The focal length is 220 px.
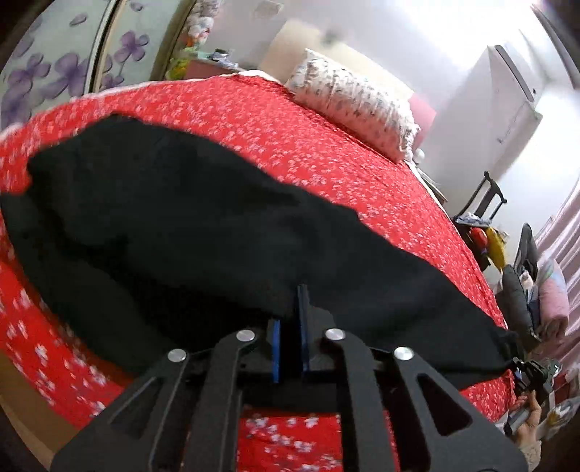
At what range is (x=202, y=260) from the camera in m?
0.132

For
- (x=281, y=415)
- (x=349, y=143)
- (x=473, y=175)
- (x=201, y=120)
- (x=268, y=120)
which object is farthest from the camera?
(x=473, y=175)

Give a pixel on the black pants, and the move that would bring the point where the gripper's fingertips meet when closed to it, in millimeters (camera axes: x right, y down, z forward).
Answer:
(174, 232), offset (-73, -38, -2)

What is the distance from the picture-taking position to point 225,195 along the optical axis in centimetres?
16.9

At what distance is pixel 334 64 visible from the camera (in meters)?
0.998

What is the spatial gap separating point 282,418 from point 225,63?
1.735 m

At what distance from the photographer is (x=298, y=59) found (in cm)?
127.0

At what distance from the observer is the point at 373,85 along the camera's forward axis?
0.954 meters

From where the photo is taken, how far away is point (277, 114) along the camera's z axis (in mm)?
661

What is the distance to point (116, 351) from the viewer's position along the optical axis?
0.080 meters

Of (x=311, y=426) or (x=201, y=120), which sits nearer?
(x=311, y=426)

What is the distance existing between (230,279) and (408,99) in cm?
201.3

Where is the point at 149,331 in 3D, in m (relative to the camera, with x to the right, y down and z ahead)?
(-0.075, 0.050, 0.095)

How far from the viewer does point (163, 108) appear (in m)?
0.325

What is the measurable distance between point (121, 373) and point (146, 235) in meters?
0.084

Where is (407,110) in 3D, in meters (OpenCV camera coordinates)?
(0.687, -0.734, 1.000)

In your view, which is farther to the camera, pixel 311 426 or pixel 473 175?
pixel 473 175

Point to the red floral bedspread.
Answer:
[275,120]

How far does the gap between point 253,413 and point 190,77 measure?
184.0 centimetres

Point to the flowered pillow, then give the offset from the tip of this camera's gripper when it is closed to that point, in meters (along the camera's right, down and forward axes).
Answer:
[355, 105], offset (0.339, -0.706, 0.822)
